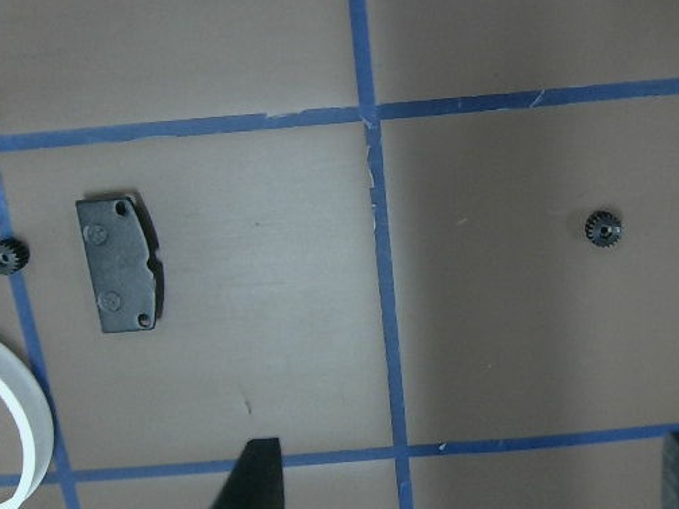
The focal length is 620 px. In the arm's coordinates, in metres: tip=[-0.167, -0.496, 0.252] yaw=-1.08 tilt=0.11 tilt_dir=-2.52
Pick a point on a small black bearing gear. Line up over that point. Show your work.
Small black bearing gear: at (7, 255)
Where the gripper would land: (434, 228)
Gap right in the image ≈ -0.274 m
Gap up in the image ≈ -0.010 m
Image right, in the arm's axes = (cos(yaw), sin(yaw)) = (cos(-1.08), sin(-1.08)) = (0.471, -0.882)
Image up, in the arm's axes = (-sin(yaw), cos(yaw)) = (0.882, 0.471)
Move = gap right × image right + gap up × image up = -0.274 × (0.471, -0.882) + (-0.010) × (0.882, 0.471) = (-0.138, 0.237) m
New position = tip + move = (-0.167, -0.496) + (-0.138, 0.237) = (-0.305, -0.259) m
Length of the move = √((-0.138)² + 0.237²) = 0.274 m
Lined up to begin with (within 0.02 m)? 0.274 ≥ 0.02, so no
